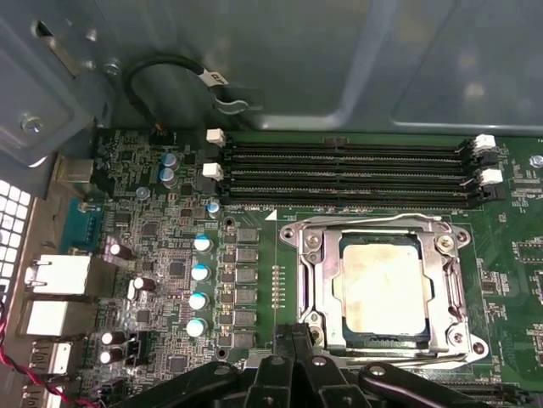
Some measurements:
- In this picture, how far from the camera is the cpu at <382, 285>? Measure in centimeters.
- 16.6 centimeters
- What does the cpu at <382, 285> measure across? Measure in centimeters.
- 4.4 centimeters
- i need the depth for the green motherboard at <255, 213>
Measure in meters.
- 0.185 meters
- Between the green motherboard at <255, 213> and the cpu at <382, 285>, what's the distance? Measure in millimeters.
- 75 millimeters
